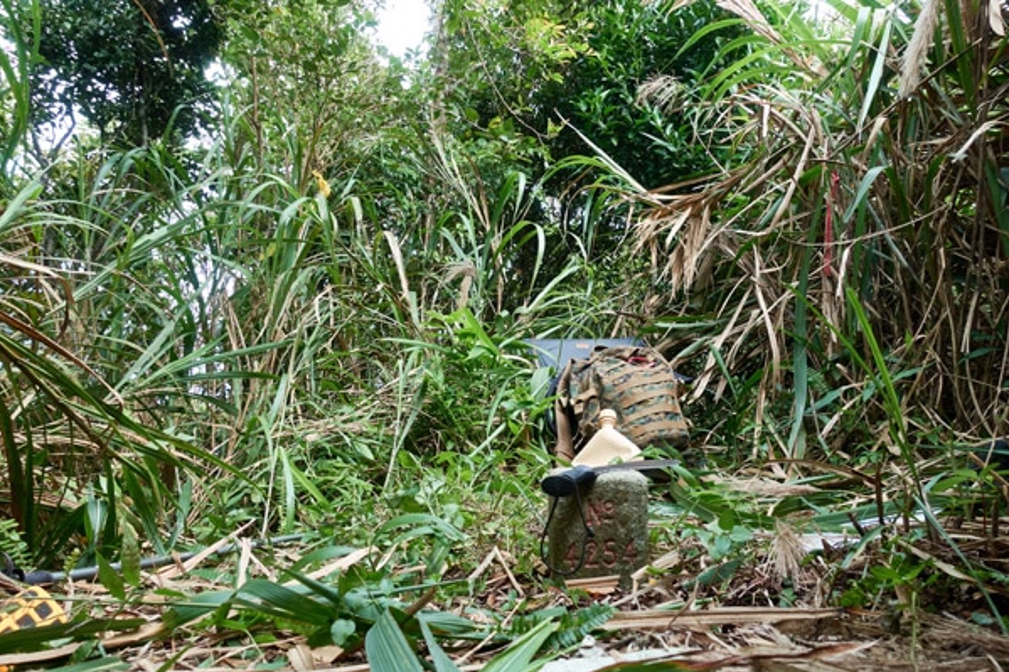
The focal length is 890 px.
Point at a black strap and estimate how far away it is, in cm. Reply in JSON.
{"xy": [581, 548], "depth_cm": 125.8}
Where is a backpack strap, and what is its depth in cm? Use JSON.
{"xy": [563, 418], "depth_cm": 228.6}
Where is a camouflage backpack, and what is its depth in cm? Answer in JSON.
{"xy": [620, 393], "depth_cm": 220.0}
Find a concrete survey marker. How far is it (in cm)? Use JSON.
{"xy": [605, 526], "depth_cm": 125.9}
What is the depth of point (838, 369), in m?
2.00
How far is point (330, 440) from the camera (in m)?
2.07
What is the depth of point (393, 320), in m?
2.45
